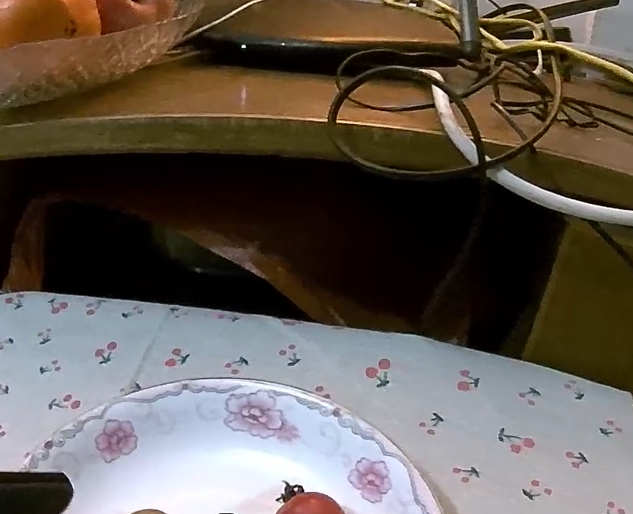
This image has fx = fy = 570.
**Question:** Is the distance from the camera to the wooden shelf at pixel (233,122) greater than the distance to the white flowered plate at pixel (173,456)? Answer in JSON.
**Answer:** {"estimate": true}

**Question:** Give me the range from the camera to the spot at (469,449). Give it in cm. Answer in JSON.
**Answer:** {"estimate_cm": 24.2}

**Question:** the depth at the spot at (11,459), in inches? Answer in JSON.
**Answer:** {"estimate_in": 9.3}

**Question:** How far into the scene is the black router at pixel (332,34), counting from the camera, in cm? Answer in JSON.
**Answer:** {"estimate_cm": 35.6}

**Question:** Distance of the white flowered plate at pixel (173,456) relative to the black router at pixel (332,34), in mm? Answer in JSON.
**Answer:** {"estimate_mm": 277}

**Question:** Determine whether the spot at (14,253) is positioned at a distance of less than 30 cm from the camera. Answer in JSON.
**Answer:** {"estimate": false}

